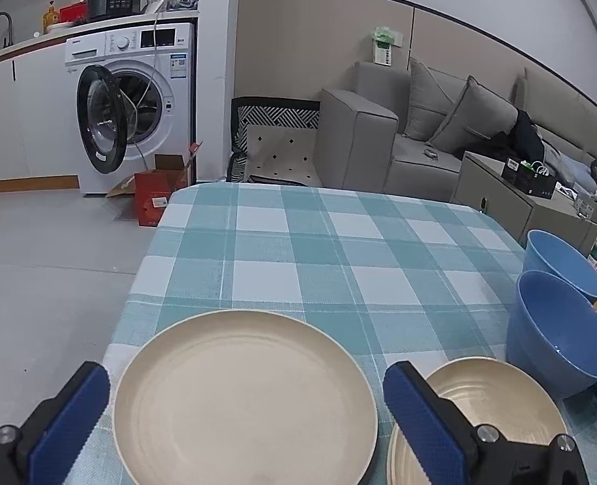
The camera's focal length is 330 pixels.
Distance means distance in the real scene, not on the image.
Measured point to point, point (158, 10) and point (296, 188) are 50.5 inches apart.
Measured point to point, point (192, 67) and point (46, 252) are 39.6 inches apart.
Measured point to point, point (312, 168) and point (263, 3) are 42.3 inches apart.
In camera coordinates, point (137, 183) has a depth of 45.2 inches.
